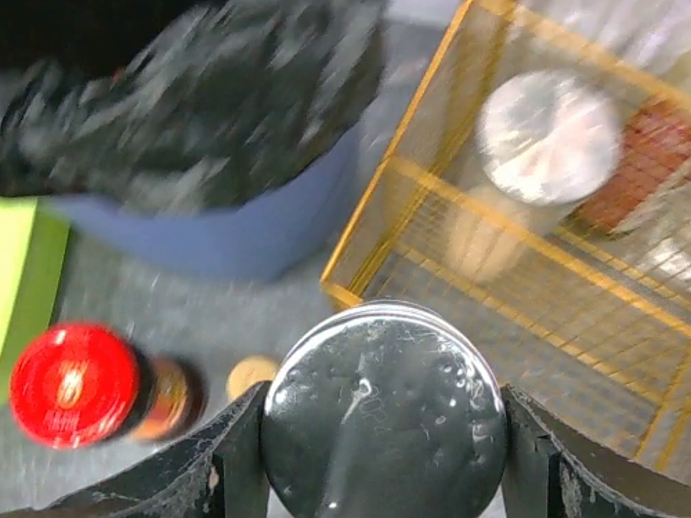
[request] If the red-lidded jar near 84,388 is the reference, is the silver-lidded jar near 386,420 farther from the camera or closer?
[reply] Closer.
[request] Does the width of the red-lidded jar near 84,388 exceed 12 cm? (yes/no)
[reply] No.
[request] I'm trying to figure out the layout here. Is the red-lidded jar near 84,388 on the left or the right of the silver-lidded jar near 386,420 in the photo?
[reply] Left.
